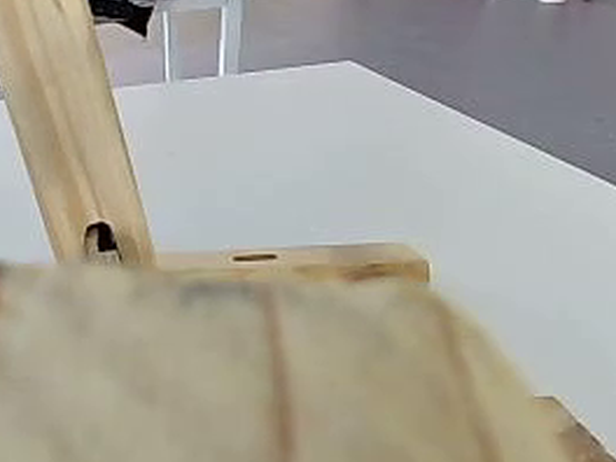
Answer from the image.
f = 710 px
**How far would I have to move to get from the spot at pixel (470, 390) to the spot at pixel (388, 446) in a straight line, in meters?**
0.012

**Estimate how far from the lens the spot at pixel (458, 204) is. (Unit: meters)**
0.593

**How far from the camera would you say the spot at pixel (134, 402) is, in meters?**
0.063

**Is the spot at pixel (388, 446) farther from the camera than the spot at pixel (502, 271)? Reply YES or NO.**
NO

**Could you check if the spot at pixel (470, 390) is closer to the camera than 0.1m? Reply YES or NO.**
YES

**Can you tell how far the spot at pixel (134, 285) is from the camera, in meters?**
0.074

